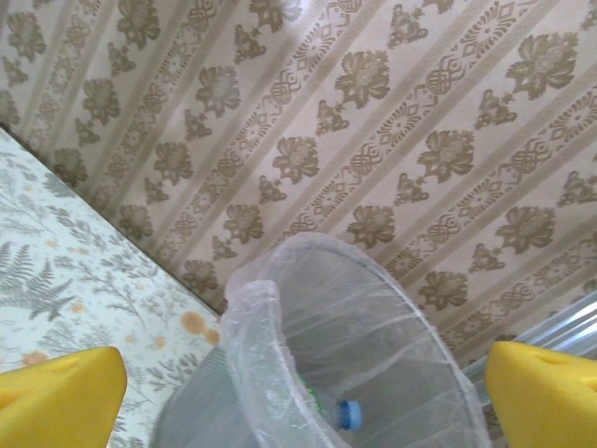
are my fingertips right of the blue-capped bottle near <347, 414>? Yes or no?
no
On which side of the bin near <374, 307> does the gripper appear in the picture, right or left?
left
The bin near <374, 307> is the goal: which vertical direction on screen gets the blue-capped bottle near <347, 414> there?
up
